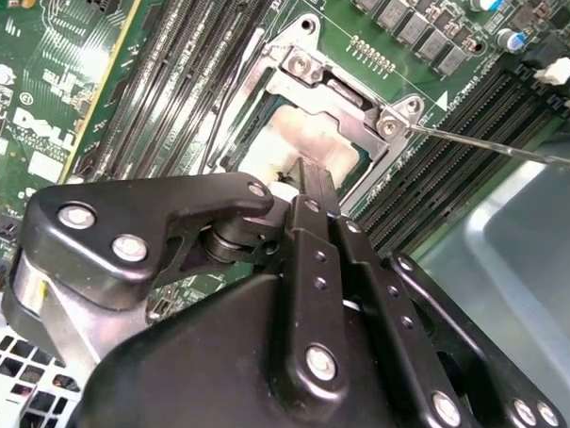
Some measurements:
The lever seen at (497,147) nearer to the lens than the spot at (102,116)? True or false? true
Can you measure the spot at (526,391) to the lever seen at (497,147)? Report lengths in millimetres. 69 millimetres
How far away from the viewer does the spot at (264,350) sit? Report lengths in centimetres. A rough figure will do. 7 centimetres
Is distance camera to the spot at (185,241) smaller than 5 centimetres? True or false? false
